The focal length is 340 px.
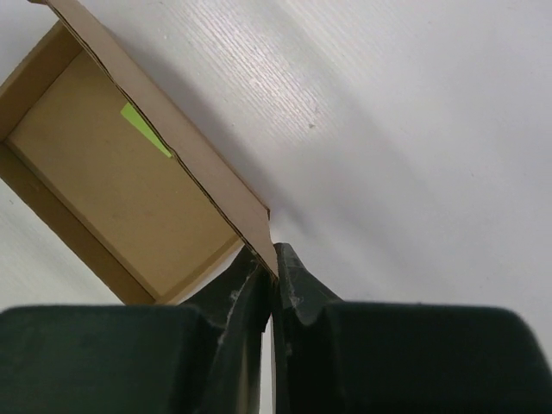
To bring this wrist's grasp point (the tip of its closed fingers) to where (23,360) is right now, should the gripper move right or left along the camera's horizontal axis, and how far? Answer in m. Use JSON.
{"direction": "left", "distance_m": 0.020}

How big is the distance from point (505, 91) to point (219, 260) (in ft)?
0.847

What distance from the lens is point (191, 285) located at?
0.958ft

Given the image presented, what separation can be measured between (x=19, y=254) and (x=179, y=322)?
35.3cm

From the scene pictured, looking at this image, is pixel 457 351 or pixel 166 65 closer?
pixel 457 351

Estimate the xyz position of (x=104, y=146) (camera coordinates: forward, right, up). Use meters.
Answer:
(0.279, -0.140, 0.048)

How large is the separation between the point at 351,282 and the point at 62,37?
0.291 meters

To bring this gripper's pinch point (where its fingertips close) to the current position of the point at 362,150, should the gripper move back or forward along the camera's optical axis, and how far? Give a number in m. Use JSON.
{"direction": "forward", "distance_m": 0.116}

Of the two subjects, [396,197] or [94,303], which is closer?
[396,197]

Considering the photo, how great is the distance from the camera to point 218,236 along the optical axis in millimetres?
286

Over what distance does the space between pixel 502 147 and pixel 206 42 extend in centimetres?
24.1

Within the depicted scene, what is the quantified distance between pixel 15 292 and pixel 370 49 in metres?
0.375

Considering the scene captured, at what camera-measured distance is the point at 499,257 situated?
27.2 cm

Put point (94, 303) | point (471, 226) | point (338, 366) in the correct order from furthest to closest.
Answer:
point (94, 303) → point (471, 226) → point (338, 366)

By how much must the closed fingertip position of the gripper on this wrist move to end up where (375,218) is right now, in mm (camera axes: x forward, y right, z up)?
(124, 85, 7)

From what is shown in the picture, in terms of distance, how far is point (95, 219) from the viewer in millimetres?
291

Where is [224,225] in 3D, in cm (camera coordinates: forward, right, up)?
(28.5, -4.1, -1.8)

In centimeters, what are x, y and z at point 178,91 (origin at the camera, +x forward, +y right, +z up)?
(26.8, -7.6, 8.9)

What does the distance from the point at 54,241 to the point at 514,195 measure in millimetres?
387

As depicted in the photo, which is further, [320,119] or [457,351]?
[320,119]

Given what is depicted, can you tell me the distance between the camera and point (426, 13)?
0.244 m

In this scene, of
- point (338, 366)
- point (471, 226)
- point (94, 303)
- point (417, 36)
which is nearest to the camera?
point (338, 366)

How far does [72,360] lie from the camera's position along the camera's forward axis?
3.0cm

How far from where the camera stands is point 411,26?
0.246 metres

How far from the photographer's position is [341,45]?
25.2cm

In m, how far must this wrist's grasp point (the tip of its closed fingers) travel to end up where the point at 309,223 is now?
0.133

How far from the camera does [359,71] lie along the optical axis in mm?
255
